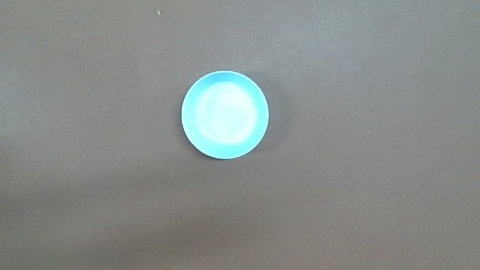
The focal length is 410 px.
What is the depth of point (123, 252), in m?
0.648
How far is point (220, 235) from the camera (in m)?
0.637
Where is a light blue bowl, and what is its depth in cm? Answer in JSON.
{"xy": [226, 109], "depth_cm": 58.4}
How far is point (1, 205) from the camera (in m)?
0.638
